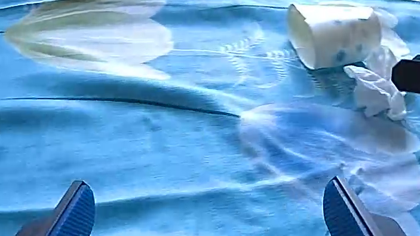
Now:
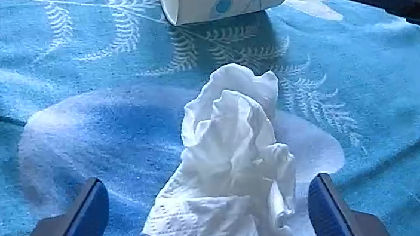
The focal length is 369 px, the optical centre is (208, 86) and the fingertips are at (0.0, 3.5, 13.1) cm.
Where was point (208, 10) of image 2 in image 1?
[331, 60]
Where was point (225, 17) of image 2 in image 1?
[341, 65]
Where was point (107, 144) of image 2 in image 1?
[287, 130]
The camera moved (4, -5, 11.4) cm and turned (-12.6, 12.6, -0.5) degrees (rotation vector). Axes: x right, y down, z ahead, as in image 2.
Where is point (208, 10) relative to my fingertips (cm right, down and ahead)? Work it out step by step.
In image 1: (331, 60)
Lens distortion: too large to triangulate
Depth ≈ 19.5 cm
Right of the camera = (x − centre x) × depth / focal length = (208 − 208) × 19.5 / 369 = 0.0 cm
Down from the camera = (y − centre y) × depth / focal length = (10 − 86) × 19.5 / 369 = -4.0 cm
Offset = (right, down, depth) − fingertips = (0.0, -4.0, 19.5) − (0.0, 3.5, 13.1) = (0.0, -7.5, 6.4) cm
Would the fingertips close on that exact spot? no
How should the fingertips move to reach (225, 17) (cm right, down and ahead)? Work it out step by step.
In image 1: (341, 65)
Lens distortion: too large to triangulate
Depth ≈ 21.2 cm
Right of the camera = (x − centre x) × depth / focal length = (225 − 208) × 21.2 / 369 = 1.0 cm
Down from the camera = (y − centre y) × depth / focal length = (17 − 86) × 21.2 / 369 = -4.0 cm
Offset = (right, down, depth) − fingertips = (1.0, -4.0, 21.2) − (0.0, 3.5, 13.1) = (1.0, -7.5, 8.1) cm
Would the fingertips close on that exact spot? no
